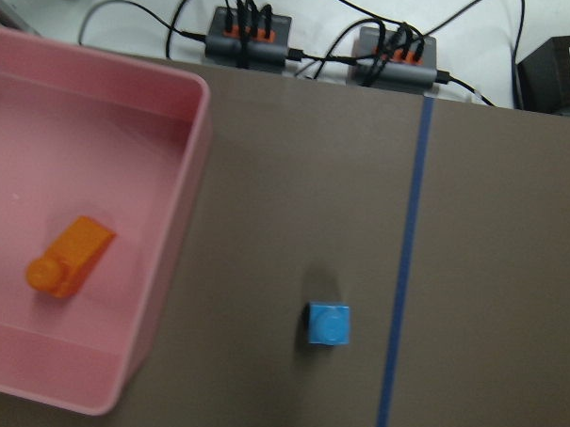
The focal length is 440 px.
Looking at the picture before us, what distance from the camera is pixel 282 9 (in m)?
0.536

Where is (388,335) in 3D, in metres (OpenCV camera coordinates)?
(0.094, 0.111, 0.394)

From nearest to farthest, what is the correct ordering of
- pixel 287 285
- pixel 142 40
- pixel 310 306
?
pixel 310 306 → pixel 287 285 → pixel 142 40

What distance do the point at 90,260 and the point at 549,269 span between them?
1.356 ft

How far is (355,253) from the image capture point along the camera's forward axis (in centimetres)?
40.1

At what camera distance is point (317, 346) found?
39.1 cm

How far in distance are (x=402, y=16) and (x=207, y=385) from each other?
47.8 cm

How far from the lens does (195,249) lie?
396mm

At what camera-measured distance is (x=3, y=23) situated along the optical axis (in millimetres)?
355

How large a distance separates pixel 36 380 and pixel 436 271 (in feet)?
1.100

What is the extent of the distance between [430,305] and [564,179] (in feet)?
0.589

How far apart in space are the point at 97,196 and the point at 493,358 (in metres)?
0.389

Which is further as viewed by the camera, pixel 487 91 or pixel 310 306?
pixel 487 91

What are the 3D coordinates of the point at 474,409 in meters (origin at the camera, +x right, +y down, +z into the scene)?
(0.170, 0.177, 0.390)

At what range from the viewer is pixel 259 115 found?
0.411 meters

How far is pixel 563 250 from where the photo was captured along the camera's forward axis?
40.7 centimetres

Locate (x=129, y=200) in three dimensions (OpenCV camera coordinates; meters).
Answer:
(-0.141, -0.012, 0.398)

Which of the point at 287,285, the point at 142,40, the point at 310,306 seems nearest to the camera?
the point at 310,306

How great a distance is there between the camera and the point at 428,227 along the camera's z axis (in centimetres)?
40.5

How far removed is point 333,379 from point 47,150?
0.331 meters

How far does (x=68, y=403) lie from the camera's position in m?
0.289

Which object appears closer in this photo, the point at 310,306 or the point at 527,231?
the point at 310,306
